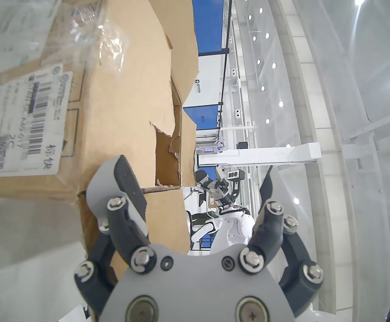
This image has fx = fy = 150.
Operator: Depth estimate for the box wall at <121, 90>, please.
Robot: 12.3 centimeters.
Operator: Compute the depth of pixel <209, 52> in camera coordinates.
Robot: 212.4 centimeters.
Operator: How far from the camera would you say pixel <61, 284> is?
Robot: 20.7 centimeters.
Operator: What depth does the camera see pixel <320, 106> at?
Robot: 427.9 centimeters.
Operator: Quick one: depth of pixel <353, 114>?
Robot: 354.7 centimeters.
